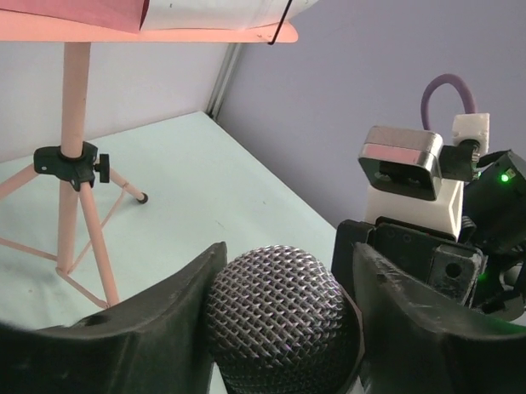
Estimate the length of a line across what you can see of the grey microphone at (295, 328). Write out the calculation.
True size ≈ 4.7 cm
Endpoints: (206, 335), (361, 324)
Apparent size = √((361 - 206)² + (335 - 324)²) = 155 px
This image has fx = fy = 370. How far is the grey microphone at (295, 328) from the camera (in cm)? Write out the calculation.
Depth = focal length · true size / apparent size = 370 · 4.7 / 155 = 11.2 cm
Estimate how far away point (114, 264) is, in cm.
60.2
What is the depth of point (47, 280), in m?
0.54
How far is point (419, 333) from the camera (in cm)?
7.3
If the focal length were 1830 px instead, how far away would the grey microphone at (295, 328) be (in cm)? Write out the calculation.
Depth = focal length · true size / apparent size = 1830 · 4.7 / 155 = 55.5 cm
